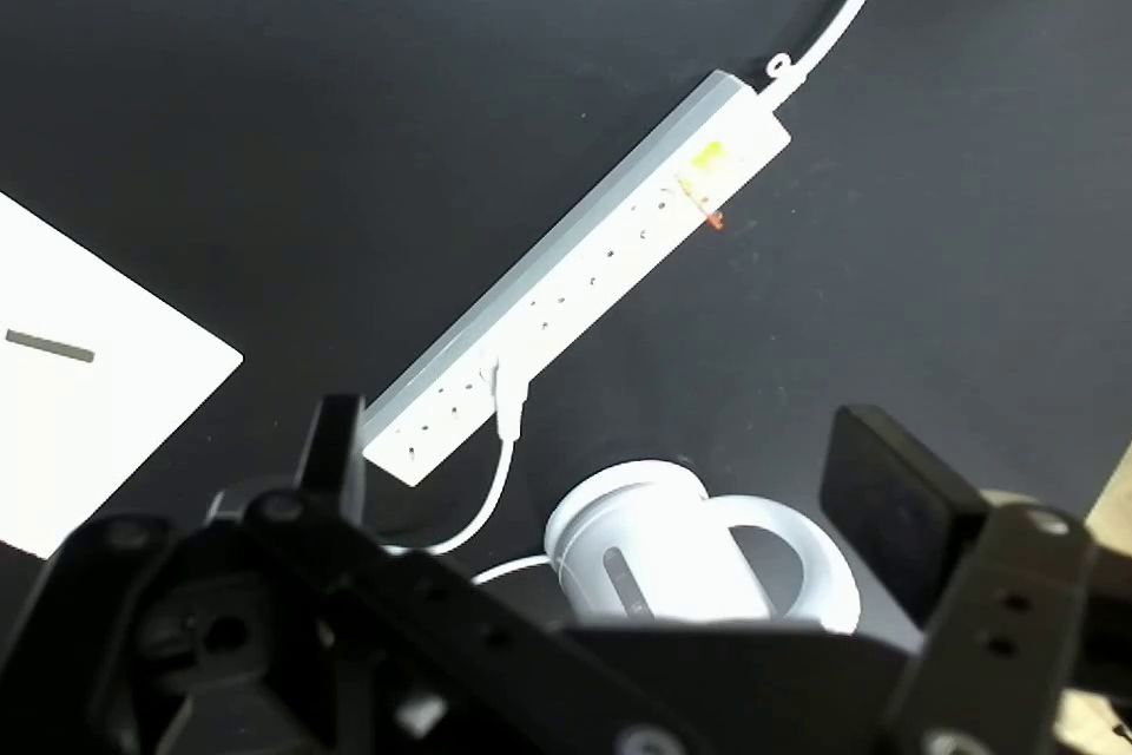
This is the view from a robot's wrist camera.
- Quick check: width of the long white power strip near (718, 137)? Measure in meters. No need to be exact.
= 0.06
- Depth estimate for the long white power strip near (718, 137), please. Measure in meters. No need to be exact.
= 0.50
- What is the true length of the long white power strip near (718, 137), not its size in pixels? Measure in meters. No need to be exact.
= 0.34
